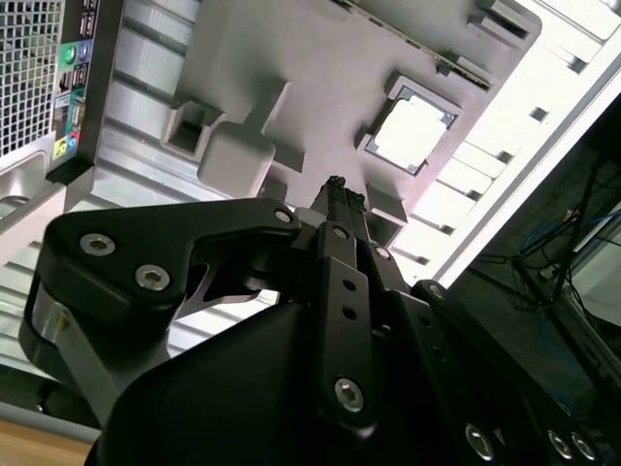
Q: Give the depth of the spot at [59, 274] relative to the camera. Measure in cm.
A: Around 6.9 centimetres.
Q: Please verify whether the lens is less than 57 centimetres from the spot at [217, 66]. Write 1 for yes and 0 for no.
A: 1
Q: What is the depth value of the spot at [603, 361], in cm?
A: Around 91.7 centimetres.
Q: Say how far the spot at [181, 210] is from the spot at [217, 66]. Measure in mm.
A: Around 226 millimetres.
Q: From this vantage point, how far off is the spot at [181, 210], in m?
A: Around 0.095 metres.
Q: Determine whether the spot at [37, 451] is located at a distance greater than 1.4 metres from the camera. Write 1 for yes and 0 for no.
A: 0
